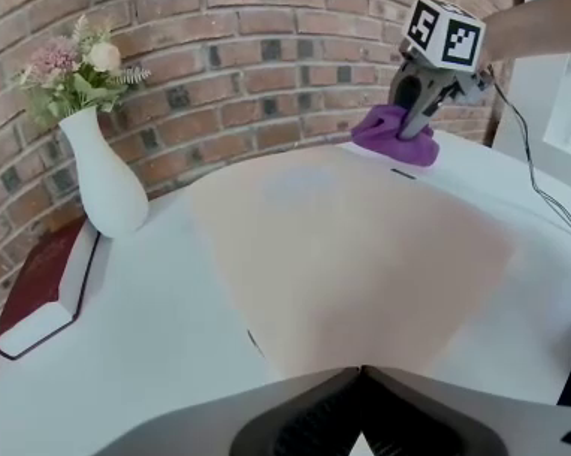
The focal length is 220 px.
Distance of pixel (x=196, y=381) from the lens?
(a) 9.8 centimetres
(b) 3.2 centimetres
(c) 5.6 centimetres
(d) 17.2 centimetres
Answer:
d
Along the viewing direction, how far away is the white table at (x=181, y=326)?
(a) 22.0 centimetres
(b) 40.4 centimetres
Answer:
a
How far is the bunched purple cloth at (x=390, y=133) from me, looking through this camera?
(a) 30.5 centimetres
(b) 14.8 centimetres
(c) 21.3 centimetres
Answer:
a
